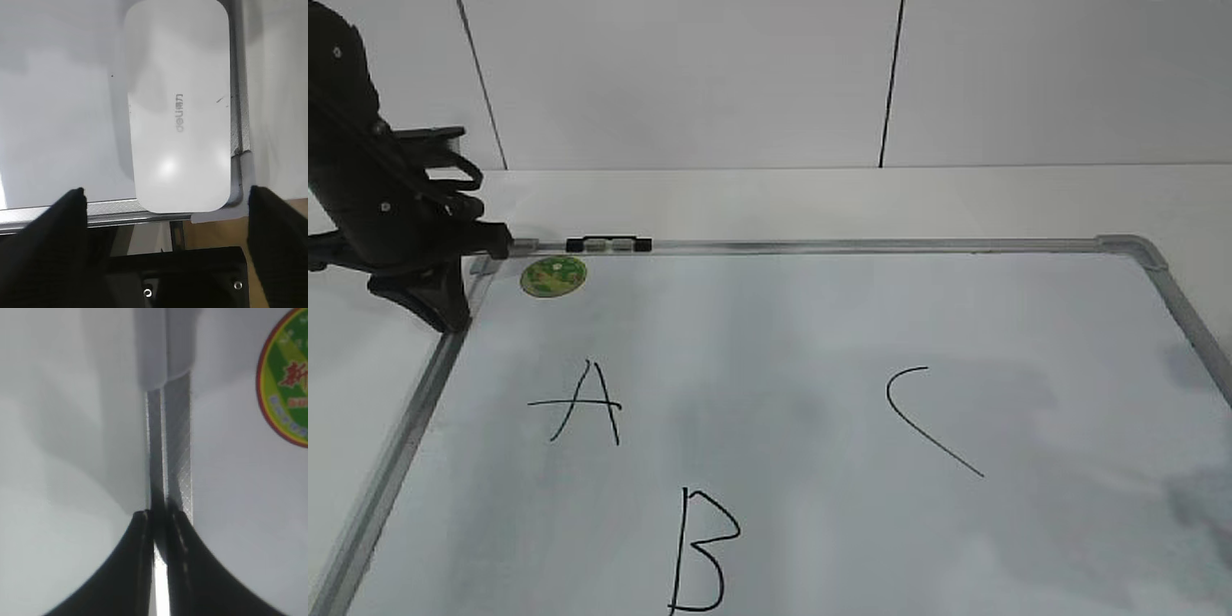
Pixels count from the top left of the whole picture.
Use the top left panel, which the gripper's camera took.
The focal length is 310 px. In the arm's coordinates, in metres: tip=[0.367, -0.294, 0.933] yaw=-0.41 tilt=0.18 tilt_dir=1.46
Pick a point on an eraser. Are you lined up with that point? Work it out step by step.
Eraser: pixel (178, 106)
Where the gripper would land: (170, 149)
Offset right in the image: about 0.006 m
Offset up in the image: about 0.027 m
Image right, in the arm's axes = (cos(yaw), sin(yaw)) = (cos(-0.41), sin(-0.41)) = (0.917, -0.399)
Image up, in the arm's axes = (-sin(yaw), cos(yaw)) = (0.399, 0.917)
Move = offset right * image right + offset up * image up = 0.006 * (0.917, -0.399) + 0.027 * (0.399, 0.917) = (0.016, 0.022) m
New position = tip + move = (0.367, -0.294) + (0.016, 0.022) = (0.383, -0.272) m
Length of the move = sqrt(0.016^2 + 0.022^2) = 0.027 m
Lined up (within 0.02 m)? 0.027 >= 0.02, so no
